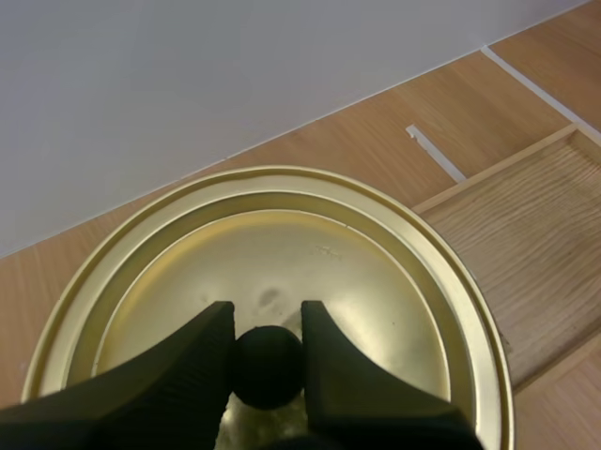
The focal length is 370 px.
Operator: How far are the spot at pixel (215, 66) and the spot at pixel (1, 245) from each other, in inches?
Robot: Around 9.4 in.
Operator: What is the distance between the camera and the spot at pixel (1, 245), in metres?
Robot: It's roughly 0.309 m from the lens.
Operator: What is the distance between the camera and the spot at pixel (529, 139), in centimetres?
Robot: Its depth is about 38.7 cm.
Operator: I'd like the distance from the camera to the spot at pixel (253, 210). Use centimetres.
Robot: 17.6 cm from the camera.
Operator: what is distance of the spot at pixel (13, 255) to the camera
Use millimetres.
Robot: 322 mm from the camera.
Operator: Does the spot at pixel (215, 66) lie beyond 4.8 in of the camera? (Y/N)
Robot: Y.
